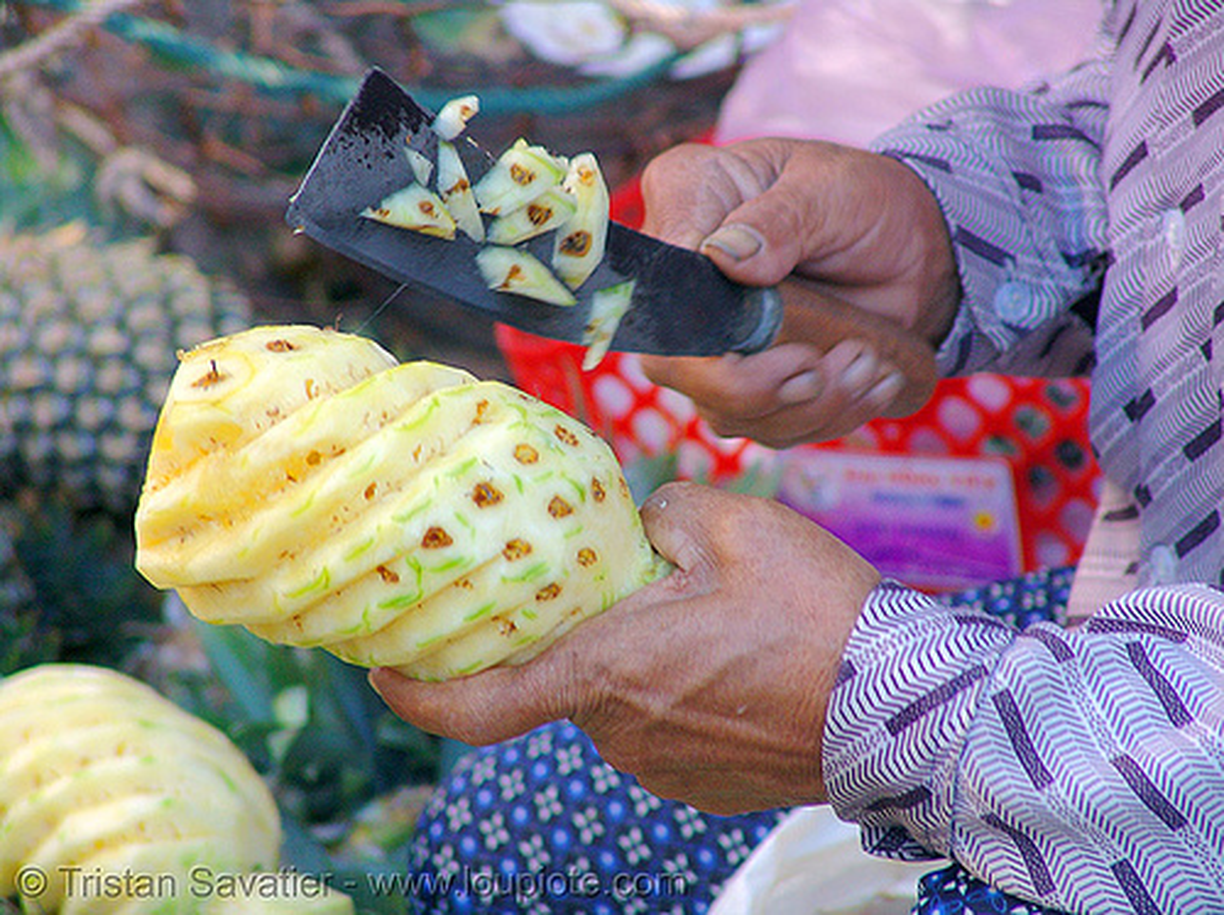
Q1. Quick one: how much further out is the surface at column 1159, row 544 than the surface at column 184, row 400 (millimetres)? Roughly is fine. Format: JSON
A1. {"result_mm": 128}

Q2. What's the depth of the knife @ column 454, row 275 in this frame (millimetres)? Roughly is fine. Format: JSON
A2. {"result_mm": 576}

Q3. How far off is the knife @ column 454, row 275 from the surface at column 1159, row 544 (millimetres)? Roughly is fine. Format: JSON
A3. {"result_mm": 288}

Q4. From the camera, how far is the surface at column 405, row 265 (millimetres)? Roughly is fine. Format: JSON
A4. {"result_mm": 564}

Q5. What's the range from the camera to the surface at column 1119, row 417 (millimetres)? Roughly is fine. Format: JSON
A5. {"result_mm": 706}

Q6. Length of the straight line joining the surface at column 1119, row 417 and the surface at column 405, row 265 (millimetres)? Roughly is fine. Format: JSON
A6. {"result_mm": 303}

